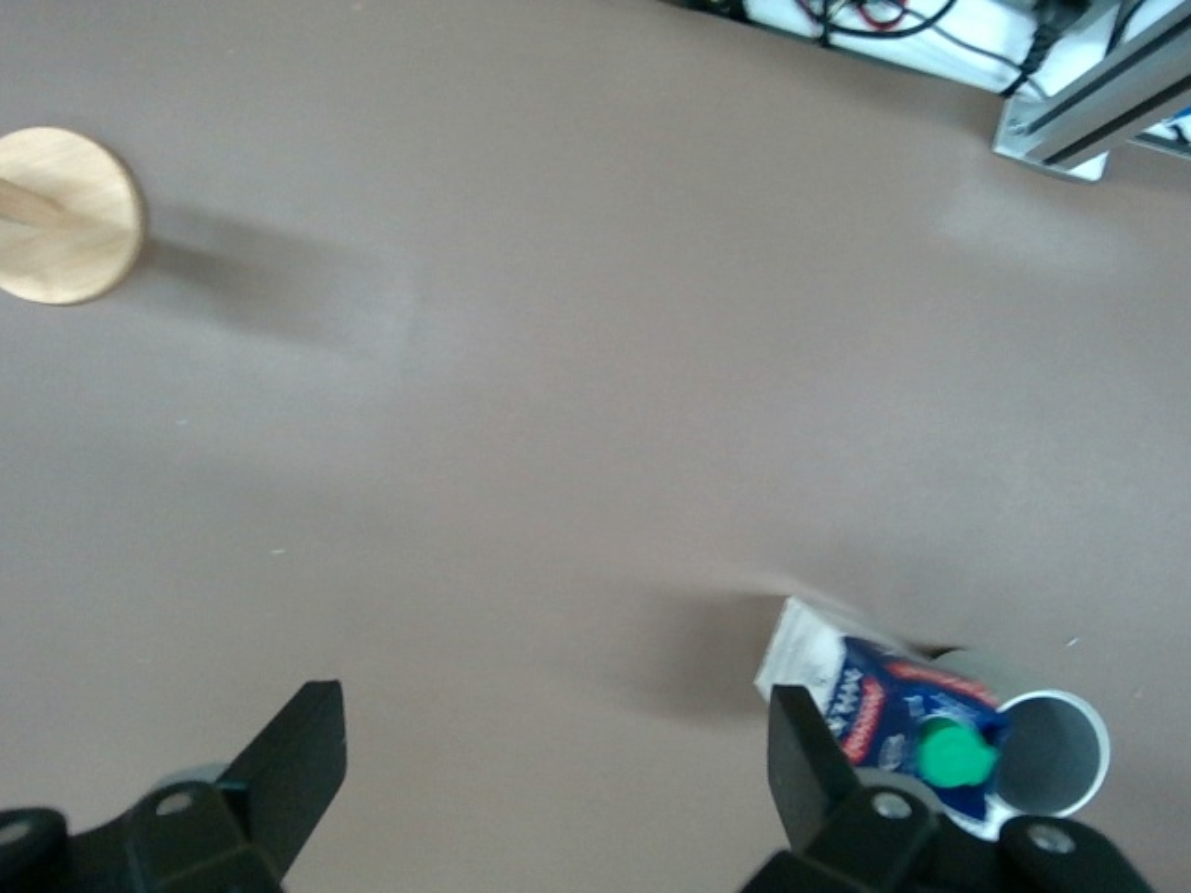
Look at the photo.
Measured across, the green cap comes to 35mm.
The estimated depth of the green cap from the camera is 329mm.
